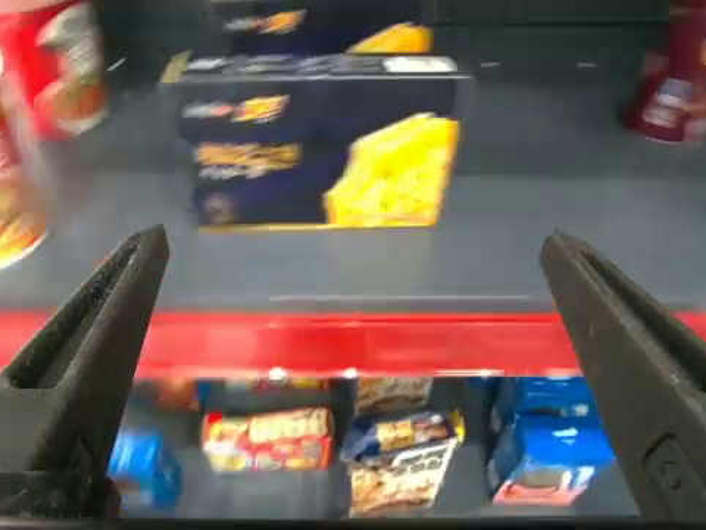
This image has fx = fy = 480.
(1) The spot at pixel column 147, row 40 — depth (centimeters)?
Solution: 47.8
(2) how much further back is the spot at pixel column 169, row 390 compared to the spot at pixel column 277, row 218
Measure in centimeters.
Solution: 31.7
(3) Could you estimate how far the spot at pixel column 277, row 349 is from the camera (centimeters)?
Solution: 27.9
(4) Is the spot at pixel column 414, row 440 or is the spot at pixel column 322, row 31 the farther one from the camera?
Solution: spot at pixel column 414, row 440
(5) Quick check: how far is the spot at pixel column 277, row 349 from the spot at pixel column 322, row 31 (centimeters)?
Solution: 25.3
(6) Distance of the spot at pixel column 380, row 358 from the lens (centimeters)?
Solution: 28.7
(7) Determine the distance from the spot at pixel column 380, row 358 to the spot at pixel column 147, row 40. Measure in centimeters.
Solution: 41.3
